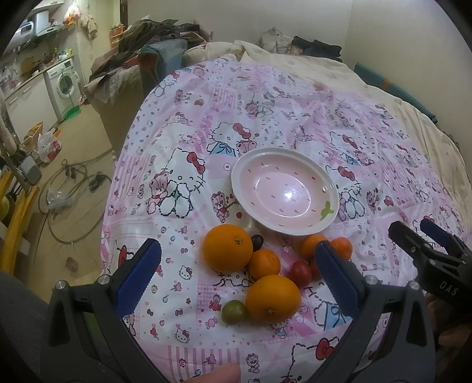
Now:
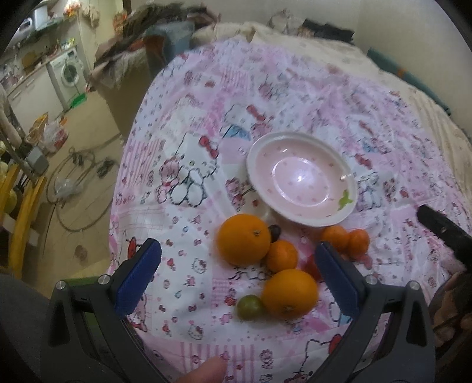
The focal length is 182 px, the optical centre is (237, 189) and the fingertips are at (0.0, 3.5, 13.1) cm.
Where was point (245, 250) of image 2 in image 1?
[229, 257]
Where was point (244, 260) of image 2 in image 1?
[227, 267]
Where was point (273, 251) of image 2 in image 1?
[255, 259]
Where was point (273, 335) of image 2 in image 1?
[258, 339]
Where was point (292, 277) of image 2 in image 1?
[276, 283]
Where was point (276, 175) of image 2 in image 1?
[259, 189]
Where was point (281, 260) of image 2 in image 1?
[263, 267]
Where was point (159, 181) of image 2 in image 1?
[149, 193]
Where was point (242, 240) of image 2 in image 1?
[226, 248]
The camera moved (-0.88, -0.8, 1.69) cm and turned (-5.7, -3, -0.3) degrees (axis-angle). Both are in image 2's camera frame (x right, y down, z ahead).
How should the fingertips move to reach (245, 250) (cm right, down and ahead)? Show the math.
Match in image 1: (229, 257)
Lens distortion: too large to triangulate
Depth ≈ 18.6 cm
Right of the camera ≈ 0.9 cm
Down from the camera ≈ 6.5 cm
From the fingertips = (right, down, depth) - fingertips = (0.9, 6.5, 18.6) - (0.0, 3.5, 13.1) = (0.9, 3.0, 5.5) cm
Between the fingers? no
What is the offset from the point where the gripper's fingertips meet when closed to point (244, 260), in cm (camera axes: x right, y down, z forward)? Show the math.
Match in image 1: (227, 267)
Lens distortion: too large to triangulate
Depth ≈ 18.9 cm
Right of the camera ≈ 0.8 cm
Down from the camera ≈ 7.9 cm
From the fingertips = (right, down, depth) - fingertips = (0.8, 7.9, 18.9) - (0.0, 3.5, 13.1) = (0.8, 4.4, 5.8) cm
Between the fingers? no
